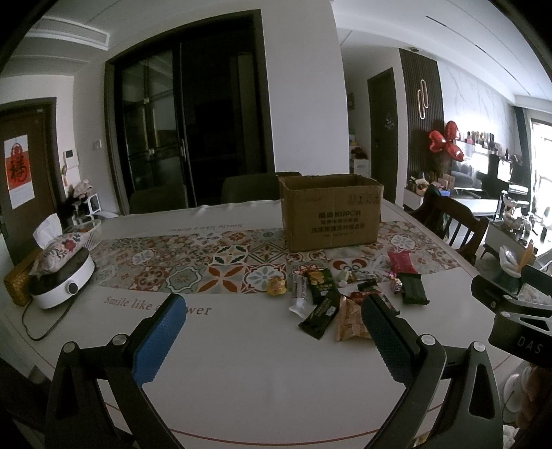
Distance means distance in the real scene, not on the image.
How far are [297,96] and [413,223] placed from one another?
1.251 m

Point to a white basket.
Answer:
(88,231)

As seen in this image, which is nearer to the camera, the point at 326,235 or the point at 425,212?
the point at 326,235

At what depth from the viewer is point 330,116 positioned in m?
1.373

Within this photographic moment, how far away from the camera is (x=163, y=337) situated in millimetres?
77

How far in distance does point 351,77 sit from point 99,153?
4.213m

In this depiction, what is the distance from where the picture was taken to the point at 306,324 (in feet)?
0.957

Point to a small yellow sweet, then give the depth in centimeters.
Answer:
[277, 286], 36.2 centimeters

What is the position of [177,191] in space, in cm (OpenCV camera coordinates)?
(-45.3, -20.7, 92.0)

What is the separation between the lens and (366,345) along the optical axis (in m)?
0.246

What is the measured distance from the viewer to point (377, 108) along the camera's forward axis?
2.688m

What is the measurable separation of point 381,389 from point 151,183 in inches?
82.71

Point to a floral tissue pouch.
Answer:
(59,247)

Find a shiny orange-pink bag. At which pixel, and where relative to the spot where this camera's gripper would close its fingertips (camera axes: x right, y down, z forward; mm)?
(350, 321), offset (107, 85, 133)

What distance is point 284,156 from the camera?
1.510m

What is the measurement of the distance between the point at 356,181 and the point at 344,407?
0.545m

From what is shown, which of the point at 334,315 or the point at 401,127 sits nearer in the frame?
the point at 334,315

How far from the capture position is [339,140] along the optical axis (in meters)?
1.453

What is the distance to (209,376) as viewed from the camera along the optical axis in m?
0.222

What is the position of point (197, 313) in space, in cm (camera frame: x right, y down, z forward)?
(-13.1, 13.4, 33.1)

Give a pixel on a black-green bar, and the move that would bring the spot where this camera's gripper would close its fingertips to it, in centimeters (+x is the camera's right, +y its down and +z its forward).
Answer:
(321,311), offset (7.3, 8.1, 17.2)

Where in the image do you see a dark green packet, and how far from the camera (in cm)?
(412, 288), 31.3 cm

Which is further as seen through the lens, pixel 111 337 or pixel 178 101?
pixel 178 101
